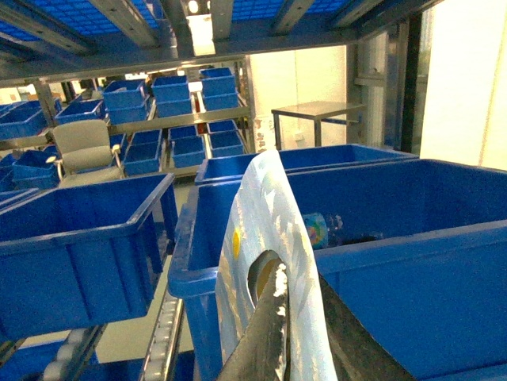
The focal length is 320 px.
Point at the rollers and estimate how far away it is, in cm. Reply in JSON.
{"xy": [162, 342], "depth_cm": 48.0}
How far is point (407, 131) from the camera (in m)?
0.78
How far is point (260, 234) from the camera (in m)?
0.12
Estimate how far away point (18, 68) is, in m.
0.71
